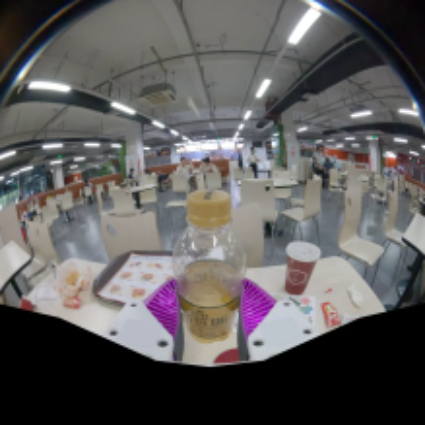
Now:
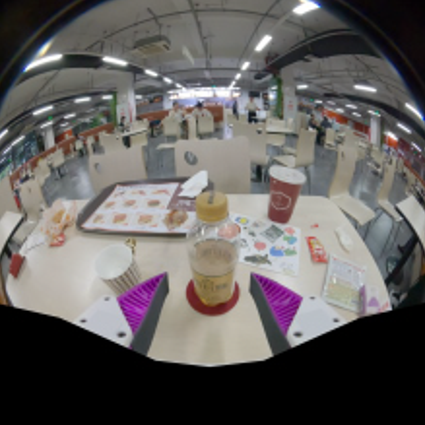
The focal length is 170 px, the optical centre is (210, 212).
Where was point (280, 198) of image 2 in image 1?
[297, 275]
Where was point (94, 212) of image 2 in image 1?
[110, 280]
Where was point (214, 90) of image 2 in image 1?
[219, 142]
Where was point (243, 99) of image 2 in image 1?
[247, 150]
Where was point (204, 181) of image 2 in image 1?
hidden
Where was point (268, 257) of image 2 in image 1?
hidden
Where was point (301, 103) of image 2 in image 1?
[303, 147]
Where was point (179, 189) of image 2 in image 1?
hidden
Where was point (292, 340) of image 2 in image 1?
on the gripper
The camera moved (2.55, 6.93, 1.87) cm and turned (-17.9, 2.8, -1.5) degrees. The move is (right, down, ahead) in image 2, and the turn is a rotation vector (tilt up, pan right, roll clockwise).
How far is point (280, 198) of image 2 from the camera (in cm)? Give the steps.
Match in image 1: (297, 275)
Lens distortion: too large to triangulate
Depth by eye: about 35.7 cm
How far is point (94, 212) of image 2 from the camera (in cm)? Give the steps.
Match in image 1: (110, 280)
Lens distortion: too large to triangulate
Depth by eye: about 45.9 cm
